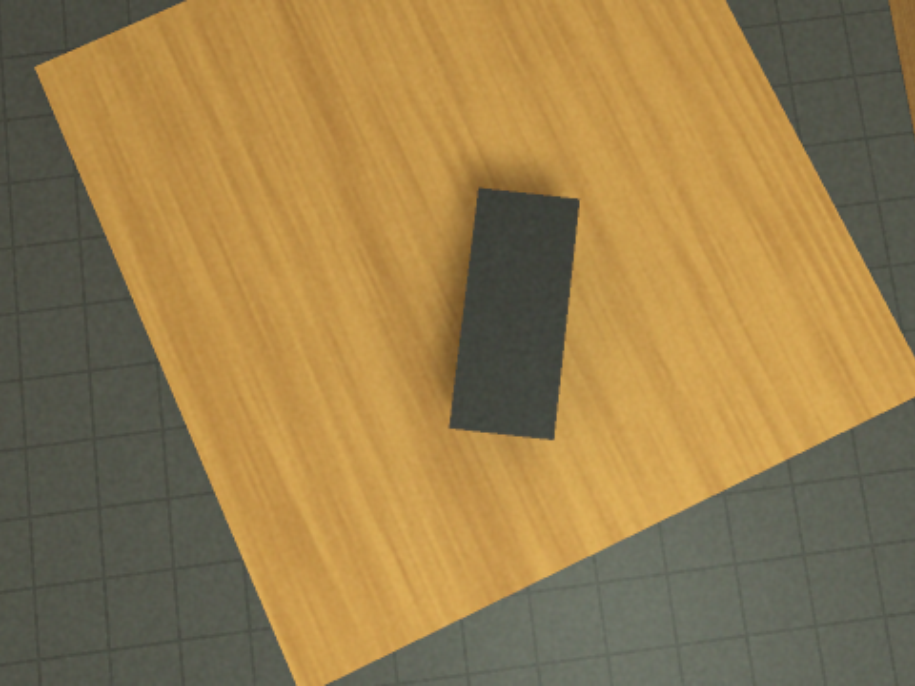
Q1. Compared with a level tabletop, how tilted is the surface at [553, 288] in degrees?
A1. 0 deg

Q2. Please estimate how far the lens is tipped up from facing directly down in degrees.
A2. 8 deg

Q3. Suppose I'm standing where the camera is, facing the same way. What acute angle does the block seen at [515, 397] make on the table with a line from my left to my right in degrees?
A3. 83 deg

